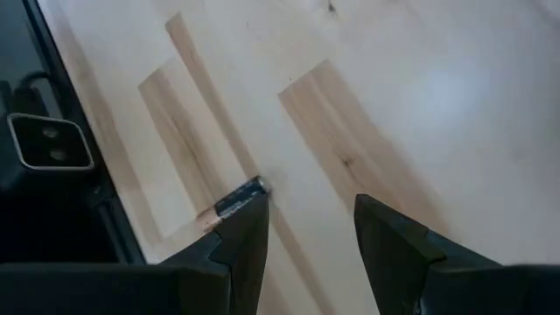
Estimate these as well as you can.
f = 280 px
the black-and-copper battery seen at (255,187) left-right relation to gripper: Left.
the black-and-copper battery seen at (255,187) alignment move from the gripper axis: Left: 2.8 centimetres and down: 2.1 centimetres.
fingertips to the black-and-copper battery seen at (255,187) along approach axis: 5.9 centimetres.
